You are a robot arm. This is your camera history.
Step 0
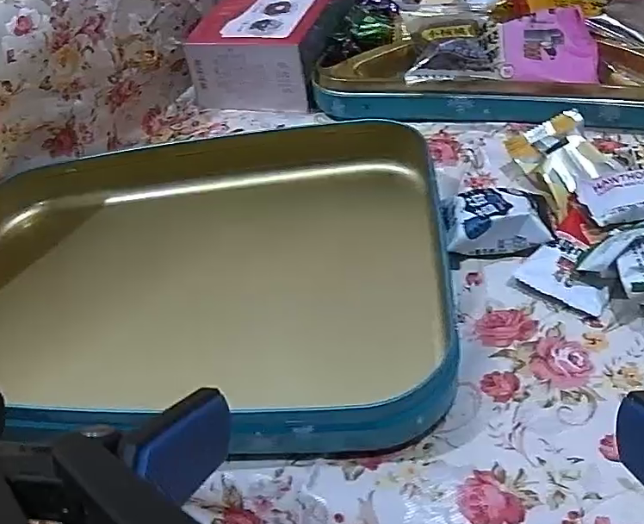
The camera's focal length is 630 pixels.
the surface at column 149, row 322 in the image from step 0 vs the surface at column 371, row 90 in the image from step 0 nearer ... The surface at column 149, row 322 in the image from step 0.
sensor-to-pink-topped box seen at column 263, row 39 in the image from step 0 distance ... 45.9cm.
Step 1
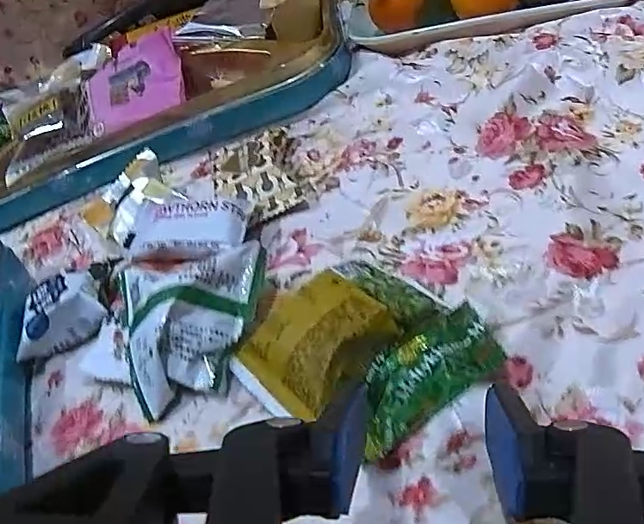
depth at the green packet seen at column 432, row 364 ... 19.5cm.
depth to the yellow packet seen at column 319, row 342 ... 21.1cm.
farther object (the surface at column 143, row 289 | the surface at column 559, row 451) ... The surface at column 143, row 289.
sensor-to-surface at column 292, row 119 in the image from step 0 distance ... 48.3cm.
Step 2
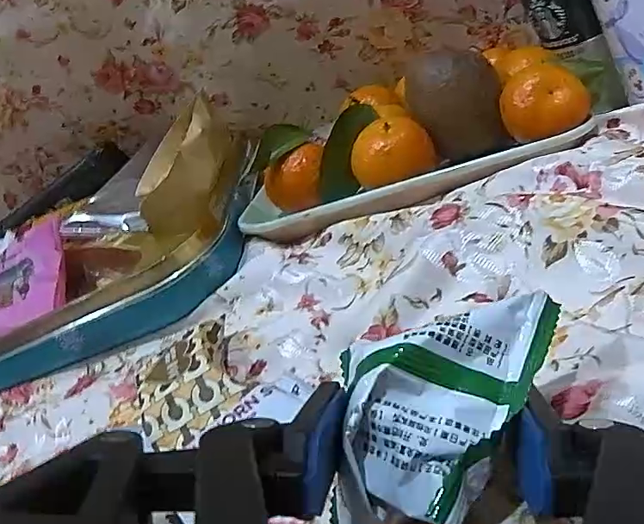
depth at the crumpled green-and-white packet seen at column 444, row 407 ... 12.5cm.
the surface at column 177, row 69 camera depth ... 42.6cm.
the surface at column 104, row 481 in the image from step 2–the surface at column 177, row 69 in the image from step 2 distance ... 39.0cm.
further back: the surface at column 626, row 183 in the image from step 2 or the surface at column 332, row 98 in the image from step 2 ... The surface at column 332, row 98 in the image from step 2.
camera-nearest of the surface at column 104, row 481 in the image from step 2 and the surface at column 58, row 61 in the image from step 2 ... The surface at column 104, row 481 in the image from step 2.
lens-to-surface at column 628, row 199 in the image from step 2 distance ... 22.2cm.
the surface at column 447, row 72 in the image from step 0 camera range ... 41.3cm.
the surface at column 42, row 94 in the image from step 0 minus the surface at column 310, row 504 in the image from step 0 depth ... 17.3cm.
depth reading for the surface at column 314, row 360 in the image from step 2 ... 23.8cm.
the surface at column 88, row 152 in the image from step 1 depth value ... 38.3cm.
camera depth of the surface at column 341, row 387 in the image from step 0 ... 28.3cm.
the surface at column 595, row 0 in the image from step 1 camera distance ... 33.3cm.
